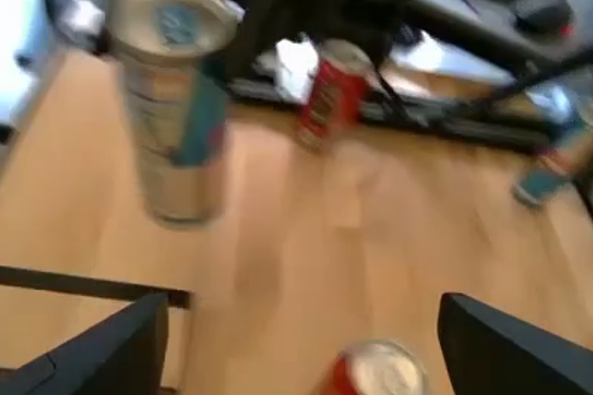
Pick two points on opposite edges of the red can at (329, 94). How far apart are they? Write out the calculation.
Real span: about 5.8 cm
Edges: (310, 89), (358, 103)
Span in pixels = sqrt((358 - 310)^2 + (103 - 89)^2) = 50 px
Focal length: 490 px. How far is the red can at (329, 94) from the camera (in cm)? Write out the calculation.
Distance from the camera = focal length * real span / span in pixels = 490 * 5.8 / 50 = 56.8 cm
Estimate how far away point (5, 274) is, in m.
0.250
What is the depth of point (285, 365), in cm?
43.8
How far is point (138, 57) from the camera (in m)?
0.202
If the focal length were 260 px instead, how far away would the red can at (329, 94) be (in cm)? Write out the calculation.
Distance from the camera = focal length * real span / span in pixels = 260 * 5.8 / 50 = 30.2 cm
